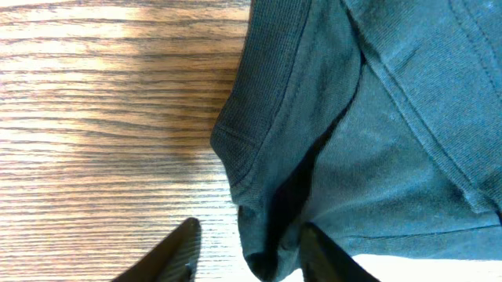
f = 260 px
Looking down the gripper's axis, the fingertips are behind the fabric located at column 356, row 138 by 2 centimeters.
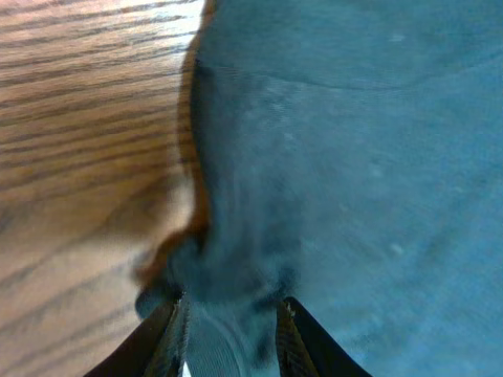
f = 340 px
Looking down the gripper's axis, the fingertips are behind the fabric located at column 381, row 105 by 5 centimeters.
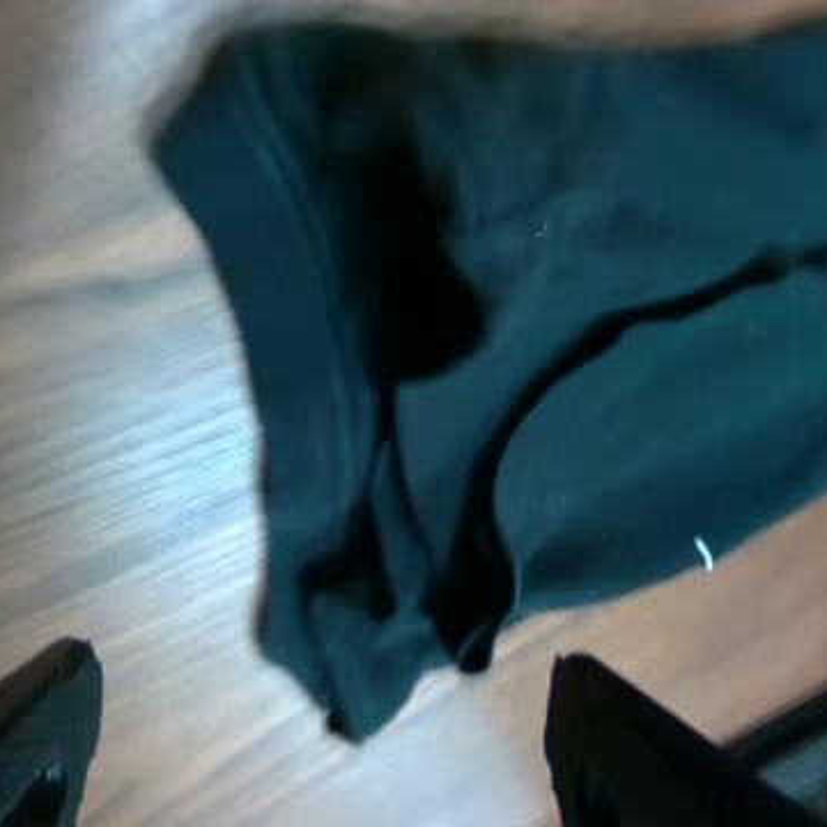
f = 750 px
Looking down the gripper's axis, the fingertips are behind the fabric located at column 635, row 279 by 10 centimeters.
